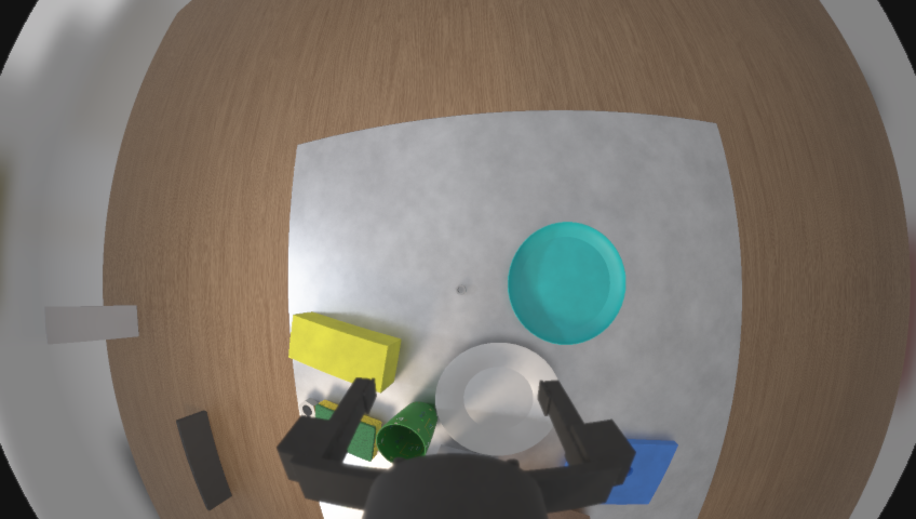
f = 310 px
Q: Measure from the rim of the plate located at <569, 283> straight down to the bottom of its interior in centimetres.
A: Around 1.7 centimetres.
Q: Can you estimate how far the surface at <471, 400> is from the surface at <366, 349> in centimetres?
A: Around 16.1 centimetres.
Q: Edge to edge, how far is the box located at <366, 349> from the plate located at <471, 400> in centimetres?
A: Around 6.6 centimetres.
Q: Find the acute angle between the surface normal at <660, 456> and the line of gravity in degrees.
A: Around 0 degrees.
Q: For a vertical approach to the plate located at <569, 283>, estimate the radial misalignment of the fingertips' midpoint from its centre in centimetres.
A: Around 11.9 centimetres.
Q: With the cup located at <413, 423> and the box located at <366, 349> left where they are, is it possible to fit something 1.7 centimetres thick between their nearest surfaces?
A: Yes.
